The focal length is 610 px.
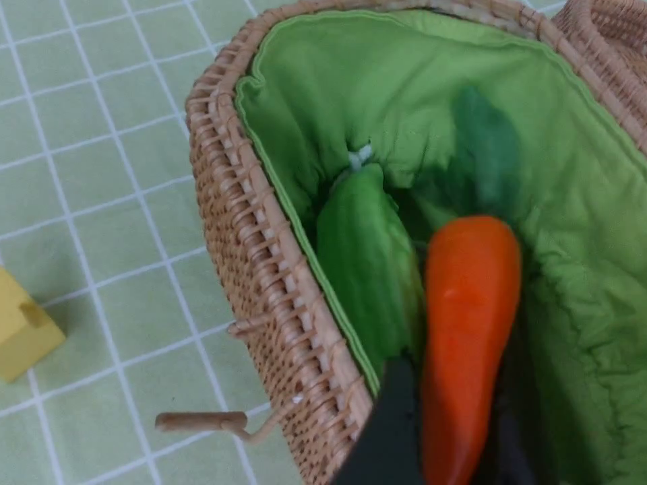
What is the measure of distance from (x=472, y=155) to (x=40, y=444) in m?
0.248

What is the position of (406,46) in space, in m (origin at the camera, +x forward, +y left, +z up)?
(0.277, -0.038, 0.088)

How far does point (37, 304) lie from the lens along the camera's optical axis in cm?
30.3

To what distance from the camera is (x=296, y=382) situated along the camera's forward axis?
0.658 ft

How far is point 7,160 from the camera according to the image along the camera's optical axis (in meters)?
0.378

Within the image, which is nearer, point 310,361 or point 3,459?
point 310,361

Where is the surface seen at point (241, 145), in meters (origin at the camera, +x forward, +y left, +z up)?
(0.224, 0.030, 0.035)

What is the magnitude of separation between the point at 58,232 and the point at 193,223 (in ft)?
0.245

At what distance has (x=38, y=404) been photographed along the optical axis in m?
0.305

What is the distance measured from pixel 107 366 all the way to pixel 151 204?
0.101 meters

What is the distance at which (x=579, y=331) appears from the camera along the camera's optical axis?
285 millimetres

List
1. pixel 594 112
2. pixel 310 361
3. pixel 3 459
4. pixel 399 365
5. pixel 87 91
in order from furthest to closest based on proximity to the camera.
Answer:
pixel 87 91 > pixel 3 459 > pixel 594 112 > pixel 310 361 > pixel 399 365

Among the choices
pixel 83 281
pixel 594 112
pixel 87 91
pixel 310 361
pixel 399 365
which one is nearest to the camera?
pixel 399 365

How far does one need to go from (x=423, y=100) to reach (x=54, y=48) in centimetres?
27.5

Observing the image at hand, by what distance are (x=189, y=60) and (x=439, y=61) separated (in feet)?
0.702

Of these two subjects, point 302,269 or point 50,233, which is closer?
point 302,269

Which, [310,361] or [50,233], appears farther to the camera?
[50,233]

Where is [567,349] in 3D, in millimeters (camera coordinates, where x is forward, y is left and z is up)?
(289, -117, -51)

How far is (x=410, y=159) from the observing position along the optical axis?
31.1cm

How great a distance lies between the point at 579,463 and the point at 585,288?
0.079m

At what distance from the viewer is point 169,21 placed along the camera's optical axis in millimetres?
448

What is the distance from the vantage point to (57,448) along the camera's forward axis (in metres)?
0.295

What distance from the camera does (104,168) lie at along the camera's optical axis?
1.244ft
